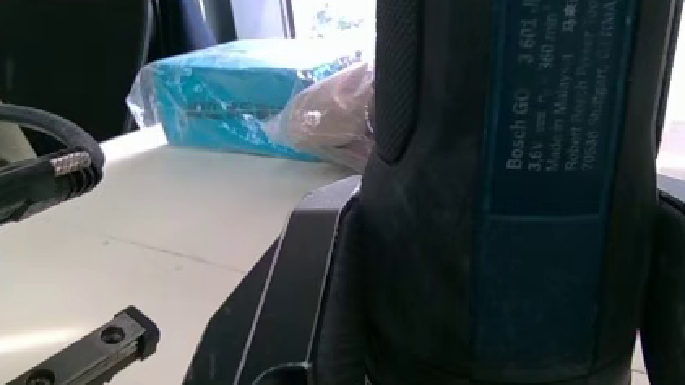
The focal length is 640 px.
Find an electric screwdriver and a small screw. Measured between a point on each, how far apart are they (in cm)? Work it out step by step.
Electric screwdriver: at (526, 30), depth ≈ 6.2 cm
Small screw: at (39, 379), depth ≈ 17.1 cm
Difference across the image ≈ 13.3 cm
Depth difference = 17.1 - 6.2 = 10.9 cm
Straight-line distance = √(difference across the image² + depth difference²) = √(13.3² + 10.9²) = 17.2 cm
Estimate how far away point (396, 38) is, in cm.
6.8
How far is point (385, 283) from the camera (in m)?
0.078
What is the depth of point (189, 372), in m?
0.060
